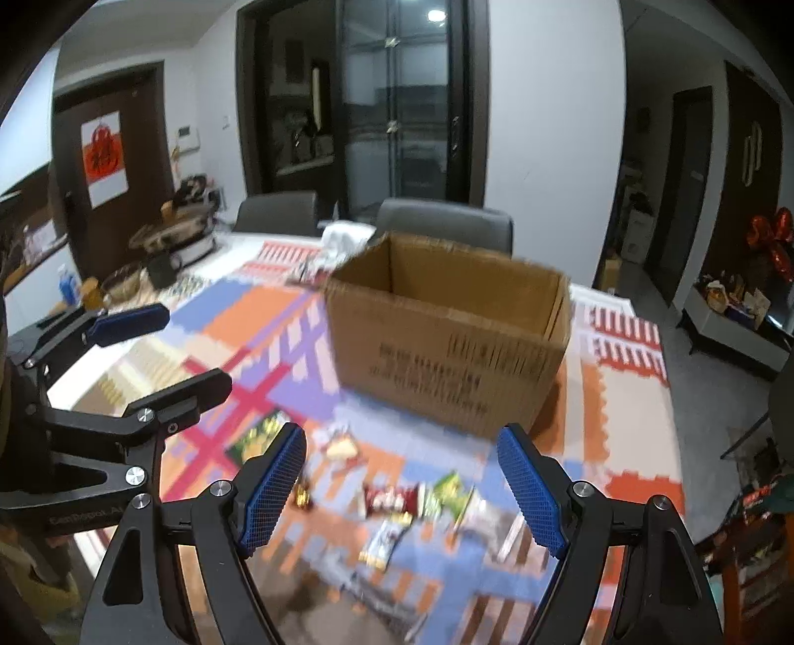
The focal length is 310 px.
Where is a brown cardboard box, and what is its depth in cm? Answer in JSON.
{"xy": [456, 334], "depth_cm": 24.7}
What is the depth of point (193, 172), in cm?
170.2
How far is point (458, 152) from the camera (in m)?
1.243
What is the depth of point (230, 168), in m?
1.661
